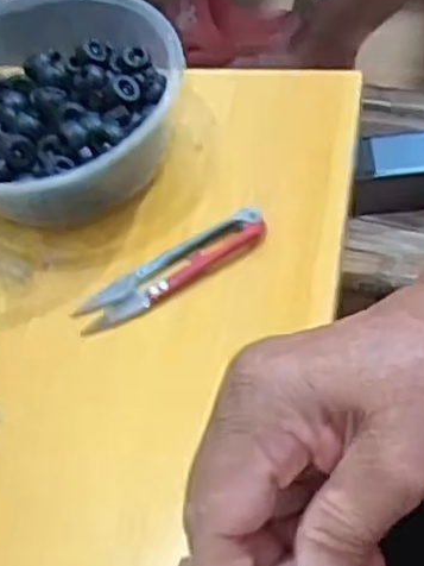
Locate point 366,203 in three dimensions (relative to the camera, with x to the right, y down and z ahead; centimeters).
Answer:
(13.9, -7.1, 75.0)

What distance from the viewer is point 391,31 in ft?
3.87

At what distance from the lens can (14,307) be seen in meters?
0.44

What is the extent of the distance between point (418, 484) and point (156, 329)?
200 mm

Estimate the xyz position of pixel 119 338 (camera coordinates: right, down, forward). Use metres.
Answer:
(-0.044, 0.027, 0.420)

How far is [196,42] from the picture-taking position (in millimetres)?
1262

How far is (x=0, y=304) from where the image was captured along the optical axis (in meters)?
0.44

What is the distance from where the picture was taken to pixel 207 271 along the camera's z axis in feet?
1.39

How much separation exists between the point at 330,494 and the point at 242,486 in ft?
0.09

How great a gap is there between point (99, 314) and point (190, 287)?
0.152 feet

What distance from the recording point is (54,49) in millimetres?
502

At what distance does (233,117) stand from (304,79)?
48 millimetres

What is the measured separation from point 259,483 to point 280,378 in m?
0.03

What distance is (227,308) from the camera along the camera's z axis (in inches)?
16.73

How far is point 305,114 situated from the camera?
485 mm

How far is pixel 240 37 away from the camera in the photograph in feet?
4.20

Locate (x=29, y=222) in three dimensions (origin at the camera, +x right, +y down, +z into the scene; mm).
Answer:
(-95, -32, 466)
